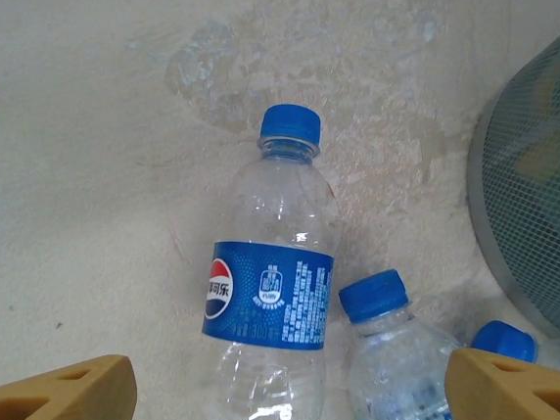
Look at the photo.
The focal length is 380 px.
How far in front of the tool tip does the blue-labelled bottle at (262, 383) sit along the approach axis, ignoring sideways offset?
1) 2.4 cm
2) 4.6 cm

2)

Estimate how far the blue-labelled bottle at (262, 383) sits to the left or right of the gripper tips. In cm, please.

1.0 cm left.

What's the vertical misalignment between the gripper heading and the blue-labelled bottle at (262, 383), seen in the wrist cam?
1) 5.6 cm up
2) 5.6 cm down

2)

